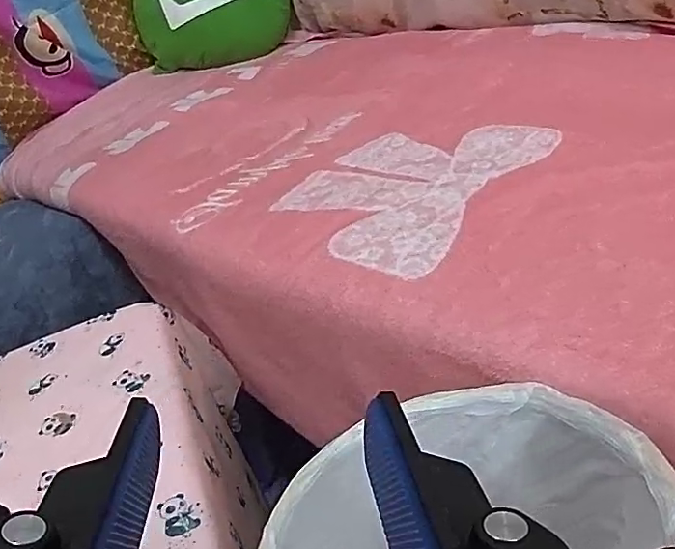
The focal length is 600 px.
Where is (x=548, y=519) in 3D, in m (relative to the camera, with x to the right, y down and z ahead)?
(0.158, 0.176, 0.394)

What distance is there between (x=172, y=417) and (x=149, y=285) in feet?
1.208

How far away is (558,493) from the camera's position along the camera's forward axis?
0.372 m

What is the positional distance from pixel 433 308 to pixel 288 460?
13.14 inches

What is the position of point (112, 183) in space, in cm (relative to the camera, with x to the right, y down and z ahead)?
(-30.4, -12.5, 77.0)

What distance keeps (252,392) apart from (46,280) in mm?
378

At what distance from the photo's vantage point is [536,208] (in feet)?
1.569

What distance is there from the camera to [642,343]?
335 millimetres

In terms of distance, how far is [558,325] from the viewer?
1.209ft

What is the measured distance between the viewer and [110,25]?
45.71 inches

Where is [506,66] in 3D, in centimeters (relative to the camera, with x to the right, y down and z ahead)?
(23.4, -27.8, 75.8)

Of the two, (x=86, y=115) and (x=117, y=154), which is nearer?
(x=117, y=154)

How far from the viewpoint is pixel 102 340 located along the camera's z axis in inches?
21.68

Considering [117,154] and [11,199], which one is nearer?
[117,154]

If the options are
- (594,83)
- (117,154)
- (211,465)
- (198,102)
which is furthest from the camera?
(198,102)

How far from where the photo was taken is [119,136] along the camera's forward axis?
3.148 ft

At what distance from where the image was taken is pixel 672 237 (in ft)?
1.307

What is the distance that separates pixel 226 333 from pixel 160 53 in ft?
2.784

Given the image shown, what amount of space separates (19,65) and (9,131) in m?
0.138

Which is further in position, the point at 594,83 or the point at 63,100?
the point at 63,100

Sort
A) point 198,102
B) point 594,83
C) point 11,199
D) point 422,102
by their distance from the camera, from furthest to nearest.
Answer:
1. point 11,199
2. point 198,102
3. point 422,102
4. point 594,83

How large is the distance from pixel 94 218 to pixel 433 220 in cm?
51.8

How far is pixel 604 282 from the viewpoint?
1.269 ft
